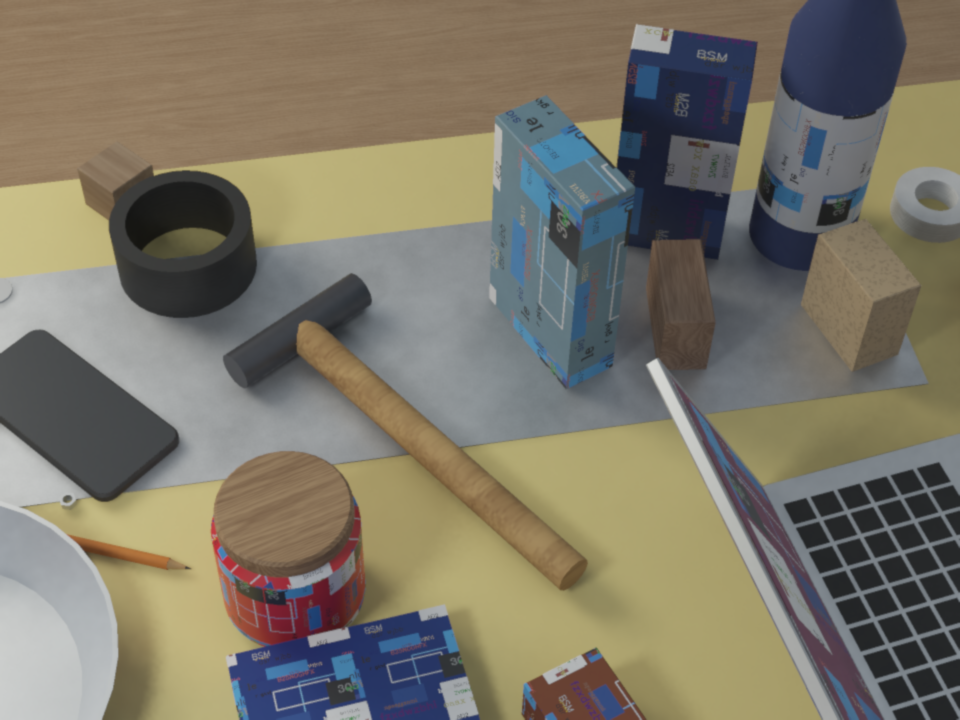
Query: Taking 25 inches as the threshold, is the box at (859, 294) beyond it from the camera?
Result: yes
Query: what depth is the hammer at (400, 421) at
Give it in inches. Digits only.
Result: 42.3
Query: Find the depth of the spot at pixel (847, 87). Give it in inches. Digits only.
Result: 41.8
Query: Guess how far the spot at pixel (75, 393) is from the lens. Give it in inches. Digits only.
Result: 43.4
Query: what is distance of the spot at pixel (778, 487) to the camera
Give it in inches. Digits only.
Result: 41.8
Query: How far would I have to move to get from the spot at pixel (835, 109) to the hammer at (400, 421) in a straight line? Give it in inches. Digits only.
Result: 13.7
Query: For my depth test, please say which of the spot at pixel (184, 269) and the spot at pixel (243, 681) is the farther object.
Result: spot at pixel (184, 269)
Query: For this image, determine the depth of the spot at pixel (774, 175). Give it in inches. Digits only.
Result: 45.2
